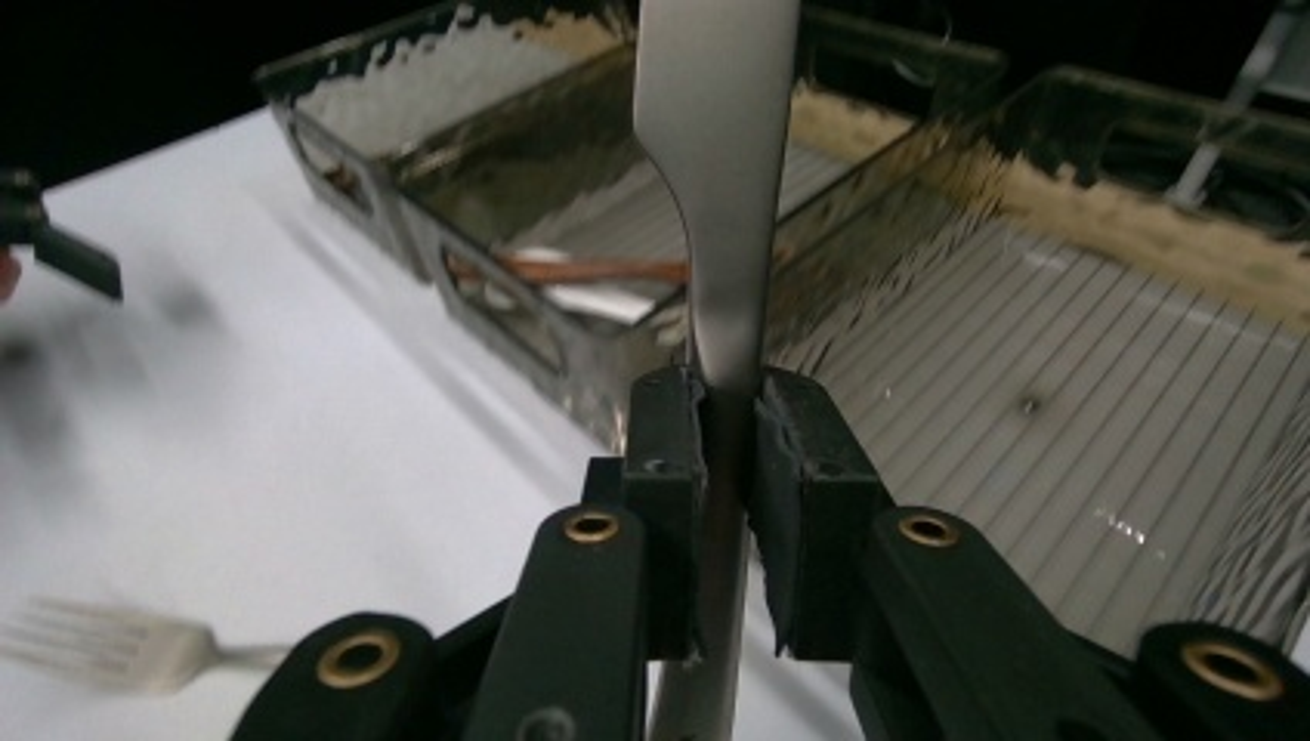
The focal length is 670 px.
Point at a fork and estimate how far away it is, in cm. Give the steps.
Pixel: (106, 646)
Edges: (137, 690), (149, 613)
Apparent span = sqrt((149 - 137)**2 + (690 - 613)**2) = 78 px
True span ~ 2.7 cm
Depth = focal length * true span / apparent span = 670 * 2.7 / 78 = 23.2 cm
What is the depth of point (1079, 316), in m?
0.30
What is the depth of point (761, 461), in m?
0.09
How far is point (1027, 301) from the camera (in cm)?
31.2
